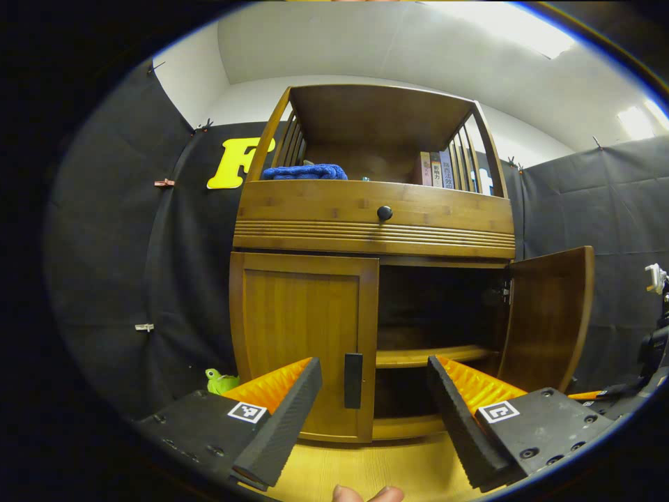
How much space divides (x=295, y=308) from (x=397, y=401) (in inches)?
19.60

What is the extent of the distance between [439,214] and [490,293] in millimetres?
240

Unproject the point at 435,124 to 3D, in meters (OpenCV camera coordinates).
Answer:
(0.336, -0.522, 0.617)

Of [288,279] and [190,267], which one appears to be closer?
[288,279]

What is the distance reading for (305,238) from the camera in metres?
0.388

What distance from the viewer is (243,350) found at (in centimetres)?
37.9

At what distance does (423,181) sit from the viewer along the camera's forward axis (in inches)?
25.35

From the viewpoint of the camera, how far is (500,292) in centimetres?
35.5

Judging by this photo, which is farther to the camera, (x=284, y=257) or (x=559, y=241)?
(x=559, y=241)

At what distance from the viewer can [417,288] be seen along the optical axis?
25.25 inches

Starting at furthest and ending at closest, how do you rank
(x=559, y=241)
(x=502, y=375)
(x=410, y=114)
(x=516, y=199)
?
(x=516, y=199), (x=559, y=241), (x=410, y=114), (x=502, y=375)

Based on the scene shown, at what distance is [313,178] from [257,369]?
1.533 ft

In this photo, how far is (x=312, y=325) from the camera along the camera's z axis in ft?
1.245

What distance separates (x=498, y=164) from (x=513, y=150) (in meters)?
1.439

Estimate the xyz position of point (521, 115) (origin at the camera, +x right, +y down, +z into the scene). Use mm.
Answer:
(1861, -1697, 1283)

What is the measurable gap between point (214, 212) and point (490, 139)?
1.022m

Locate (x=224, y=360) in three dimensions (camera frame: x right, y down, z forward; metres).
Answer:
(-0.520, 0.542, 0.805)

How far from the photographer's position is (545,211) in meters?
0.809

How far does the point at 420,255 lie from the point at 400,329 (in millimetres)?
311

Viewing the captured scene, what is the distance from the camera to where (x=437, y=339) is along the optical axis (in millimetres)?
452

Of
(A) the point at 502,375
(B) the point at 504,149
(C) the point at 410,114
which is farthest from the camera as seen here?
(B) the point at 504,149

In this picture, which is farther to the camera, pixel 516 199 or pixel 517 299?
pixel 516 199

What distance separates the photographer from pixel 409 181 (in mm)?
803
